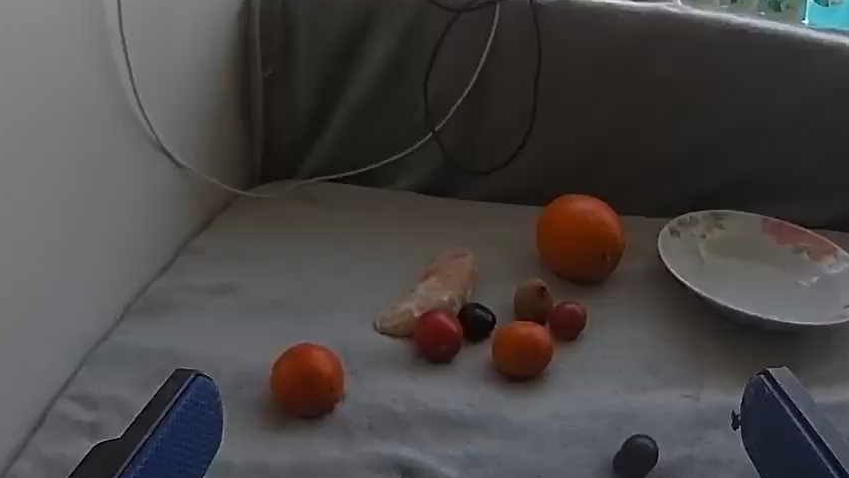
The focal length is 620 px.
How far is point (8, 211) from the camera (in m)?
0.248
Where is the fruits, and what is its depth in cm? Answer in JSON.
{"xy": [521, 347], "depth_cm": 35.0}
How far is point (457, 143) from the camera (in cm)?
57.8
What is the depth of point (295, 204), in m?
0.531
